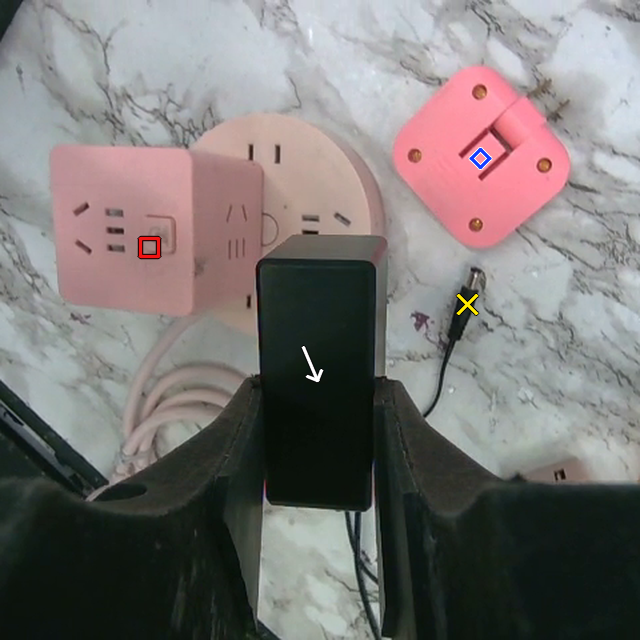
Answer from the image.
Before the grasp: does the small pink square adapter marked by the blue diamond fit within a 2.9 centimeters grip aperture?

No

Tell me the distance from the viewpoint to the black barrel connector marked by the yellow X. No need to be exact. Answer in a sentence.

The distance from the camera to the black barrel connector marked by the yellow X is 24 centimeters.

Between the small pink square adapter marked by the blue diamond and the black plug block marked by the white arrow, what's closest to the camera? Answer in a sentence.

Between the black plug block marked by the white arrow and the small pink square adapter marked by the blue diamond, the nearer to the camera turns out to be the black plug block.

